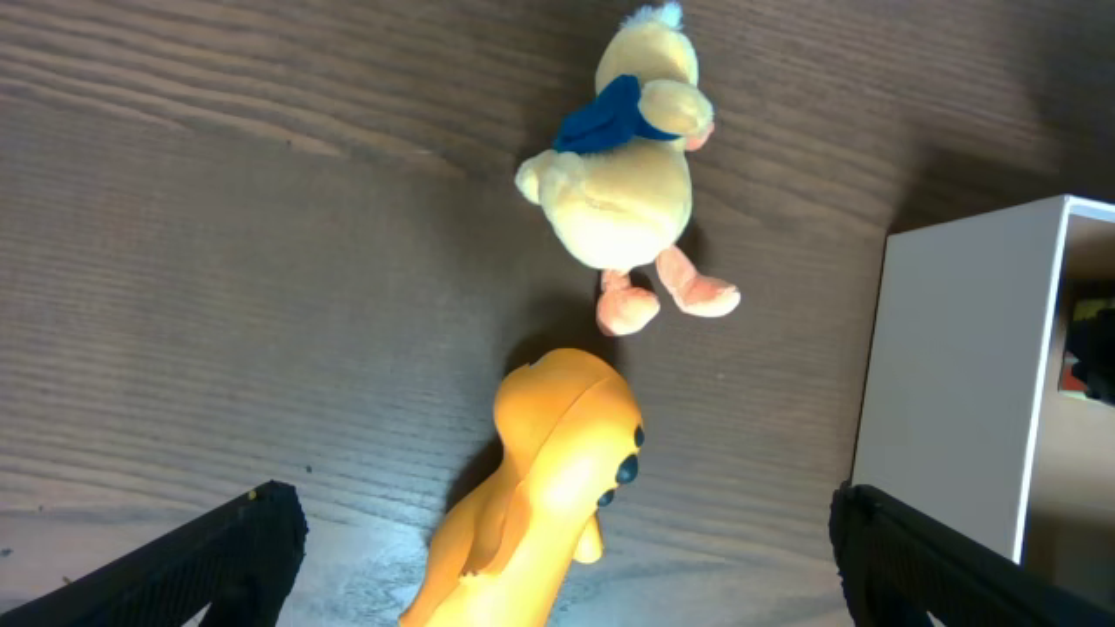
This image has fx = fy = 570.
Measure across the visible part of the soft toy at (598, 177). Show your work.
Actual span ≈ 8.0 cm
Endpoints: (521, 193), (686, 161)
Span in pixels = √((686 - 521)² + (193 - 161)²) = 168 px
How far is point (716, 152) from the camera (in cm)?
30.7
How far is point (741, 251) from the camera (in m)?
0.307
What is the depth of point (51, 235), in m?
0.264
